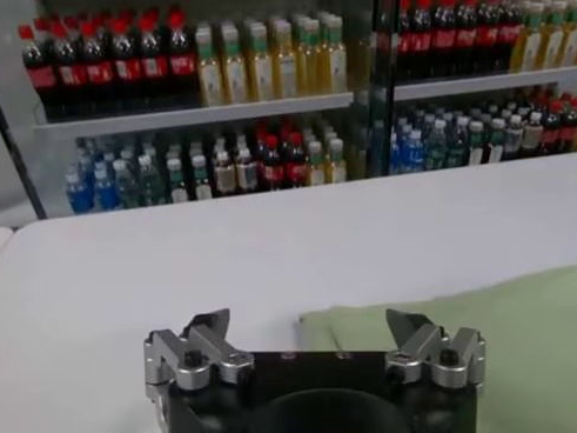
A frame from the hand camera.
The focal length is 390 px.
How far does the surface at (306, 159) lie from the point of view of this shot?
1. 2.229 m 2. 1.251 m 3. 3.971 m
2
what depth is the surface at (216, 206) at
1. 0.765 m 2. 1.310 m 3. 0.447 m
3
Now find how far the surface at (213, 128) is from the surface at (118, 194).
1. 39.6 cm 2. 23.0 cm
1
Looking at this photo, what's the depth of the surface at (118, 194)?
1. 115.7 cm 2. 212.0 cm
1
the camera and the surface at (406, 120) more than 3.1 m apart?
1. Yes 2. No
2
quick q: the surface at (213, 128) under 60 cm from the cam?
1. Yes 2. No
2
